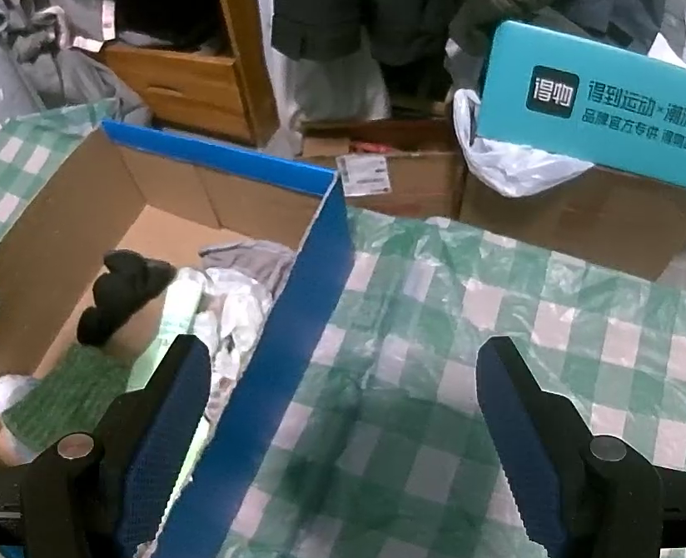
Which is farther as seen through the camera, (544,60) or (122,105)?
(122,105)

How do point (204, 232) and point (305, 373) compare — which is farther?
point (204, 232)

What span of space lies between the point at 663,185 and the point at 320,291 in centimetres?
43.9

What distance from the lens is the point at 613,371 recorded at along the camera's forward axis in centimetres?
34.5

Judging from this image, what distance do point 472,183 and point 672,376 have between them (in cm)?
43.9

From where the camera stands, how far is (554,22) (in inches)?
18.26

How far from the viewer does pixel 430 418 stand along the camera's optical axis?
337 millimetres

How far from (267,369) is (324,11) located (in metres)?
0.451

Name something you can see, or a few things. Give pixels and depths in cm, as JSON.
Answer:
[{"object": "bare tablecloth", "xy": [614, 387], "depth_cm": 34.0}, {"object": "dark sock", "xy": [122, 291], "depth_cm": 38.8}]

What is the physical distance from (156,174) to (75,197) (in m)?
0.073

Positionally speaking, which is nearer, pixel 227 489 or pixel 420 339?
pixel 227 489

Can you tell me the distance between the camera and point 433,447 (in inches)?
12.94

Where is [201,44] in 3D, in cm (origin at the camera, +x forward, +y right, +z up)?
(97.3, -30.1, 48.8)

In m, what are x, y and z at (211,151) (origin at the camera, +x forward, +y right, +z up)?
(0.351, -0.094, 0.090)

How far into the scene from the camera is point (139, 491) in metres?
0.075

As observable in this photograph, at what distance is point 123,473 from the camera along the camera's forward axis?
7.3 centimetres

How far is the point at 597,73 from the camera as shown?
0.444 metres

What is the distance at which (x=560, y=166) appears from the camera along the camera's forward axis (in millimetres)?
512
